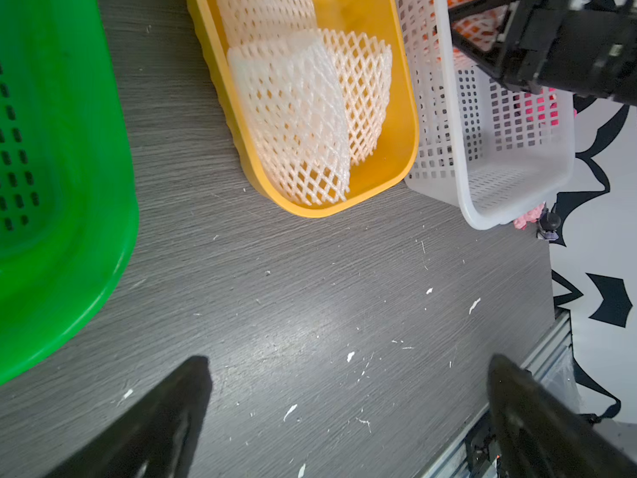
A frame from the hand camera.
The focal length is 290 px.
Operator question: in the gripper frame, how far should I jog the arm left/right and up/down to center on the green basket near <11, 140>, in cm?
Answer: left 18.8 cm, up 4.8 cm
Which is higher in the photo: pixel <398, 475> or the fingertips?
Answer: the fingertips
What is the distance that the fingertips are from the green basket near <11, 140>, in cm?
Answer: 21.8 cm
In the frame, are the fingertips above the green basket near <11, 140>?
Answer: no
